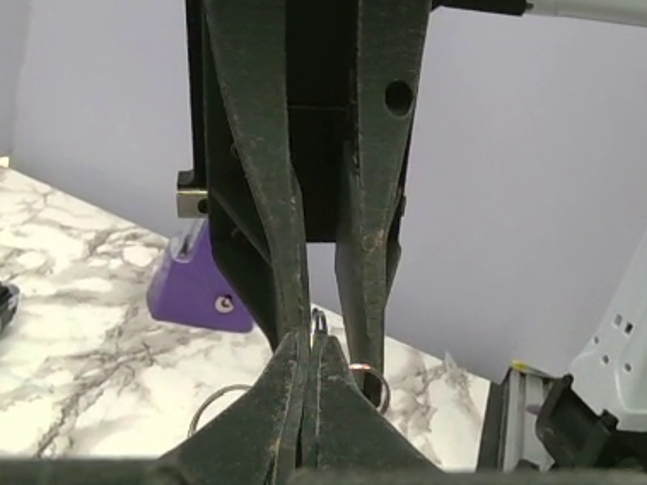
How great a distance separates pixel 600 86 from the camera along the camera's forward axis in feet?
2.33

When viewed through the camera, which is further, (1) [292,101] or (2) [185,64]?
(2) [185,64]

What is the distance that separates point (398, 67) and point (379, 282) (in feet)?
0.19

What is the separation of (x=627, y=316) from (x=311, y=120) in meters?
0.34

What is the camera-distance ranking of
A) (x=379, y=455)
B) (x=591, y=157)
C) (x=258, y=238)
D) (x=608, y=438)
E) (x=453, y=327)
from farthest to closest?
1. (x=453, y=327)
2. (x=591, y=157)
3. (x=608, y=438)
4. (x=258, y=238)
5. (x=379, y=455)

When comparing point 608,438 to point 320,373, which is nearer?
point 320,373

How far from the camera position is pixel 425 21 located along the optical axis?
0.591 ft

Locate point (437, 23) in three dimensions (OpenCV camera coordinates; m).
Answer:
(0.127, -0.241, 0.742)

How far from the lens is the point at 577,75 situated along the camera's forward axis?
716mm

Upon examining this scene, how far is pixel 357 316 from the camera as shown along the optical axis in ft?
0.56

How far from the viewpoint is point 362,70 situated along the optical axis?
0.585 ft

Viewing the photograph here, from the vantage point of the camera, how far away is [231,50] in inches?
6.90

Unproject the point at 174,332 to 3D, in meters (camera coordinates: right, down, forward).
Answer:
(-0.147, 0.089, 0.663)

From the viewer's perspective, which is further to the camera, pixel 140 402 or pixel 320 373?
pixel 140 402

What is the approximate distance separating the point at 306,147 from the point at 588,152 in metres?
0.61

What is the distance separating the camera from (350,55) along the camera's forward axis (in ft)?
0.61

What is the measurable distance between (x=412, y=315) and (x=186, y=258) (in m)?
0.32

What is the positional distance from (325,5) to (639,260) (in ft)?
1.13

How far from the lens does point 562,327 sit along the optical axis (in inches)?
31.37

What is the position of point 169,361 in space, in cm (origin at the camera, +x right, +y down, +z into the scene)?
(-14.1, 11.0, 61.7)

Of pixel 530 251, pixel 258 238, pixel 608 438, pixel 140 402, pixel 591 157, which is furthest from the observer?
pixel 530 251

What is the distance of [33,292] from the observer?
65.0 cm

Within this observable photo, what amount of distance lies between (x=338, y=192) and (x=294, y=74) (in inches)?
1.53
